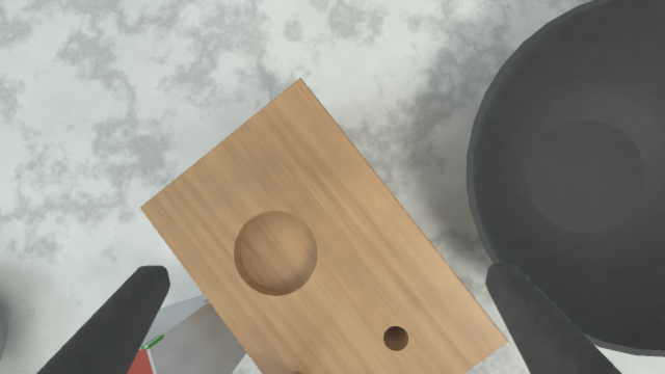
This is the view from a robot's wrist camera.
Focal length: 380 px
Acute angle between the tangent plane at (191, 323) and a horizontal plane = 90°
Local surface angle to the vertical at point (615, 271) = 50°
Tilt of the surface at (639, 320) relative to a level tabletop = 66°
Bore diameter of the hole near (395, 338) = 11 mm
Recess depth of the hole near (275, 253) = 11 mm
